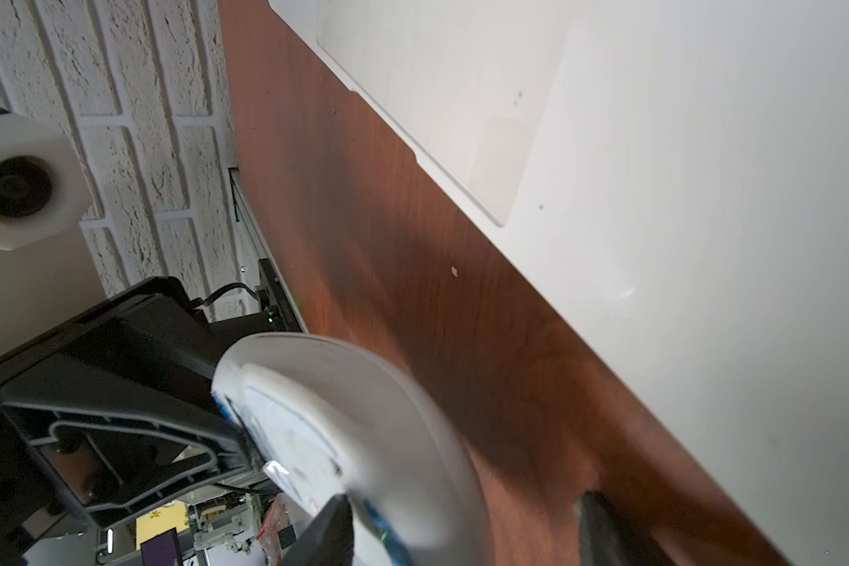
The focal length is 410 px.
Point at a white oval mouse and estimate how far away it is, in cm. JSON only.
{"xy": [387, 434], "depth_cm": 9.5}
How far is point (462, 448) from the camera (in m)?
0.099
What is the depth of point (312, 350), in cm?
11.5
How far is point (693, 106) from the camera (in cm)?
5.3
